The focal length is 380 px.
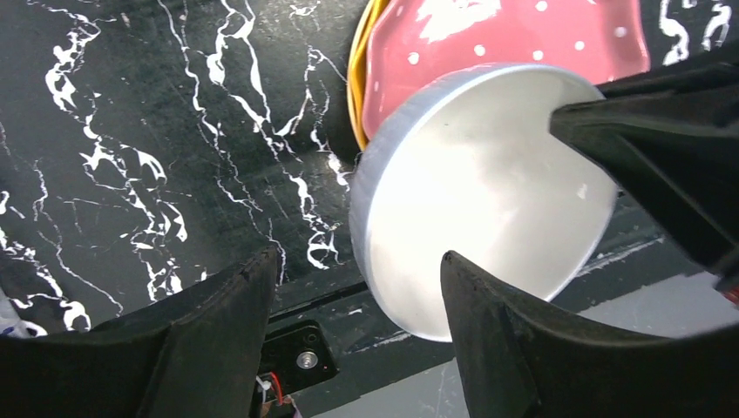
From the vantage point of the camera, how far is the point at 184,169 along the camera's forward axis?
292 mm

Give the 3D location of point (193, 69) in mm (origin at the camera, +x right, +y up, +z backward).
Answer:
(-122, 103, -269)

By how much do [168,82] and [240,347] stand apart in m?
0.235

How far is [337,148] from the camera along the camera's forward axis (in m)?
0.306

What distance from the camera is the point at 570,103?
0.483ft

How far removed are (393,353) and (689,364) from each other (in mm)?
369

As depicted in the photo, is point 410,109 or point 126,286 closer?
point 410,109

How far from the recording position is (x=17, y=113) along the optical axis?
10.28 inches

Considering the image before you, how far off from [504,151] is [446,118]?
0.120 feet

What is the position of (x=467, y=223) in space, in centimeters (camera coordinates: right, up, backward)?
(5.2, -0.5, -18.8)

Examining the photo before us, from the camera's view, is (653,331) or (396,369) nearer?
(396,369)

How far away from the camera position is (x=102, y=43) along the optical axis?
0.836 ft

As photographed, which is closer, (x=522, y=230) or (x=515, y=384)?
(x=515, y=384)

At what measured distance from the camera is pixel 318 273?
343 mm

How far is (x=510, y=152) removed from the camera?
179 mm

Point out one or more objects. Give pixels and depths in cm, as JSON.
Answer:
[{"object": "bowl", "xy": [479, 200], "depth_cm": 18.8}]

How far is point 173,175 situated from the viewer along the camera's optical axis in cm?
29.2

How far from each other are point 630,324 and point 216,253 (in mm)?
455
